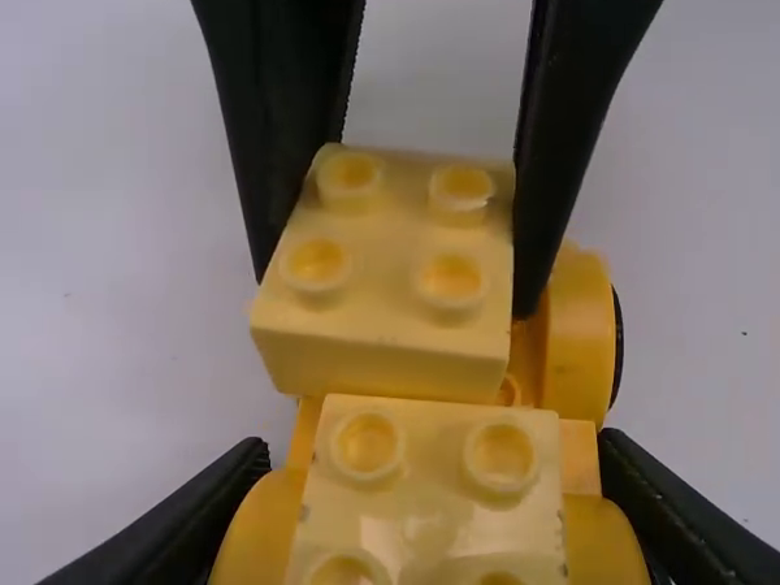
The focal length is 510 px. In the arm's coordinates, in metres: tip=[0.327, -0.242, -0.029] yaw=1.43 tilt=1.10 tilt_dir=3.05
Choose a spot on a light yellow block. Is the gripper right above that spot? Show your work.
Light yellow block: pixel (429, 488)
Spot straight below the gripper: (429, 462)
Error right in the image ≈ 0.003 m
Error up in the image ≈ -0.013 m
Image right, in the arm's axes = (cos(yaw), sin(yaw)) = (cos(1.43), sin(1.43)) = (0.140, 0.990)
Image up, in the arm's axes = (-sin(yaw), cos(yaw)) = (-0.990, 0.140)
Move = error right * image right + error up * image up = 0.003 * (0.140, 0.990) + (-0.013) * (-0.990, 0.140) = (0.013, 0.001) m
Goal = tip + move = (0.327, -0.242) + (0.013, 0.001) = (0.340, -0.241) m
Length of the move = sqrt(0.013^2 + 0.001^2) = 0.013 m
Lined up (within 0.02 m)? 0.013 < 0.02, so yes
